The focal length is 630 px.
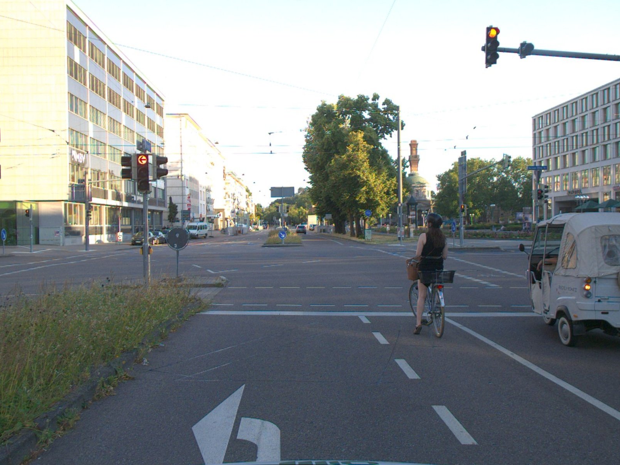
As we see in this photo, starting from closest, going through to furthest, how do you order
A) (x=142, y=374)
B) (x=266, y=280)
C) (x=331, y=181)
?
1. (x=142, y=374)
2. (x=266, y=280)
3. (x=331, y=181)

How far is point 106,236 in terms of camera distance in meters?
73.1

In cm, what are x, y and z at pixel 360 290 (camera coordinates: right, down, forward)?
(129, 141, 1604)

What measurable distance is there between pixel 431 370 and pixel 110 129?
240ft

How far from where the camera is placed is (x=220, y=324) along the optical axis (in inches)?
390

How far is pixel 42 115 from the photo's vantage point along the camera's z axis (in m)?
58.8

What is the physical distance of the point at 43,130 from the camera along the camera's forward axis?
58748 mm

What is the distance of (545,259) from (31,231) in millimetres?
56053

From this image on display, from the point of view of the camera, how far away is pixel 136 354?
22.1 ft

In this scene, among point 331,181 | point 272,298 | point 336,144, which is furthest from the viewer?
point 336,144

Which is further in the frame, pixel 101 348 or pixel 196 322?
pixel 196 322

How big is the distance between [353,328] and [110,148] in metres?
69.6

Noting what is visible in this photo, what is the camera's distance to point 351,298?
14.2 metres

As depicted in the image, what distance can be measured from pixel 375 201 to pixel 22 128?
35169 mm

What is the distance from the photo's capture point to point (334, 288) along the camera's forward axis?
652 inches

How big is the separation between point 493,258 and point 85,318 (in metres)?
22.2

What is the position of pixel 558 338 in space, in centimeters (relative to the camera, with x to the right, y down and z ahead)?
(359, 146, 912)

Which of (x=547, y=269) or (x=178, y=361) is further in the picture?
(x=547, y=269)

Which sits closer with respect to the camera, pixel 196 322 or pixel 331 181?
pixel 196 322

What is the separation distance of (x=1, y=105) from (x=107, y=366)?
60.3 meters

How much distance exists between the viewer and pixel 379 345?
851 cm

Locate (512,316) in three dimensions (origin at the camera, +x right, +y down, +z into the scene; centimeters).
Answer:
(366, 145, 1142)

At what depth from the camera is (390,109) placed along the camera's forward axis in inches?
2883
